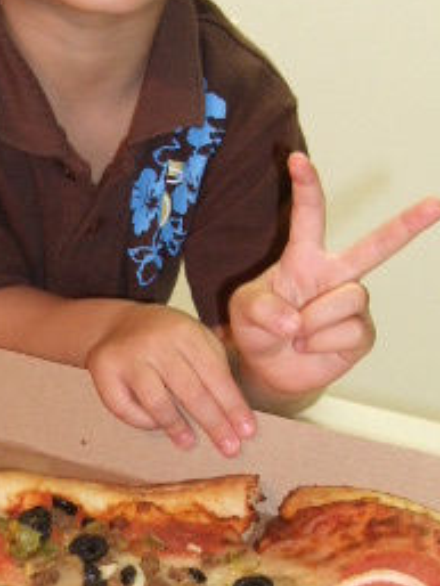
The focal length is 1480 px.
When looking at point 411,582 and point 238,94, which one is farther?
point 238,94

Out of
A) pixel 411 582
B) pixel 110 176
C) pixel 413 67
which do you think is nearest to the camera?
pixel 411 582

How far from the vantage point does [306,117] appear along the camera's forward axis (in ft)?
8.80

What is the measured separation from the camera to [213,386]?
4.36 ft

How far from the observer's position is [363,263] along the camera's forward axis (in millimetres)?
1275

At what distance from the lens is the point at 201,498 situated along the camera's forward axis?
1.32 meters

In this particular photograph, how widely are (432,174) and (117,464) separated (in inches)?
54.3

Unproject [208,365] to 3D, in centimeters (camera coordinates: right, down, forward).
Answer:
(-1, 7, 133)

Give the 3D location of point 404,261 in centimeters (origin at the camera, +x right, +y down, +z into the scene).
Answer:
(33, -6, 269)

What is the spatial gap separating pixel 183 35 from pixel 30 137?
24 cm

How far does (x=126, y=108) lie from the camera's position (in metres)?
1.71

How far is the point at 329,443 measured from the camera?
1.34m

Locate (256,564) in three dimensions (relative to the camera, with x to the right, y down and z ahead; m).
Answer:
(0.03, 0.23, 1.28)

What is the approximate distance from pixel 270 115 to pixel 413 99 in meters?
0.95

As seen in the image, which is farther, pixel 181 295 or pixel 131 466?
pixel 181 295

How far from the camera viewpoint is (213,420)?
1.32 m

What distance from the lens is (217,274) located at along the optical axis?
5.67ft

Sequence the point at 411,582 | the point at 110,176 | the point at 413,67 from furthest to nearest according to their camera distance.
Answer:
1. the point at 413,67
2. the point at 110,176
3. the point at 411,582

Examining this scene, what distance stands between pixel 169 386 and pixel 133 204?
1.24 ft

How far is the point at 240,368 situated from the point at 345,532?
0.26 m

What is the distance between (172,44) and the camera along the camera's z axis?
5.55ft

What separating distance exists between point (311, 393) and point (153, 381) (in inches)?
6.3

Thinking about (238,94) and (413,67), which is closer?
(238,94)
